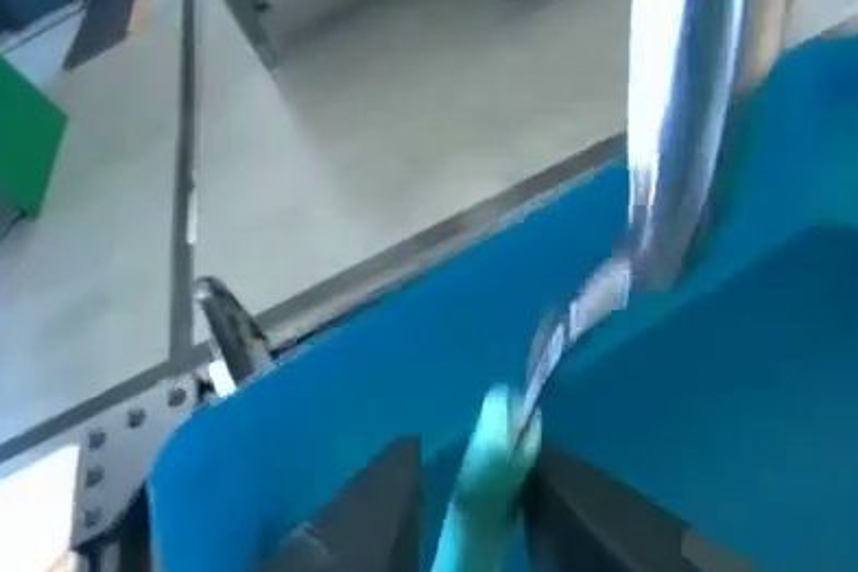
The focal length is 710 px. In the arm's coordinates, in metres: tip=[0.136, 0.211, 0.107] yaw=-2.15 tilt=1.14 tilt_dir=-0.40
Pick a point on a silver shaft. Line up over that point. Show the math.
Silver shaft: at (688, 94)
Going straight down, the gripper lands at: (473, 466)
Offset right in the picture ≈ 0.039 m
Offset up in the picture ≈ 0.013 m
Picture right, in the arm's axes = (cos(yaw), sin(yaw)) = (cos(-2.15), sin(-2.15)) = (-0.547, -0.837)
Picture up, in the arm's axes = (-sin(yaw), cos(yaw)) = (0.837, -0.547)
Move = offset right × picture right + offset up × picture up = 0.039 × (-0.547, -0.837) + 0.013 × (0.837, -0.547) = (-0.010, -0.040) m
Target = tip + move = (0.136, 0.211) + (-0.010, -0.040) = (0.126, 0.171) m
Distance to move = √((-0.010)² + (-0.040)²) = 0.041 m
Lined up before moving (within 0.02 m)? 0.041 ≥ 0.02, so no
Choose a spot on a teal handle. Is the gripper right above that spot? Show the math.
Teal handle: at (463, 566)
Going straight down, the gripper lands at: (473, 466)
Offset right in the picture ≈ -0.004 m
Offset up in the picture ≈ -0.014 m
Picture right, in the arm's axes = (cos(yaw), sin(yaw)) = (cos(-2.15), sin(-2.15)) = (-0.547, -0.837)
Picture up, in the arm's axes = (-sin(yaw), cos(yaw)) = (0.837, -0.547)
Move = offset right × picture right + offset up × picture up = -0.004 × (-0.547, -0.837) + (-0.014) × (0.837, -0.547) = (-0.010, 0.011) m
Target = tip + move = (0.136, 0.211) + (-0.010, 0.011) = (0.126, 0.222) m
Distance to move = √((-0.010)² + 0.011²) = 0.015 m
Lined up (within 0.02 m)? 0.015 < 0.02, so yes
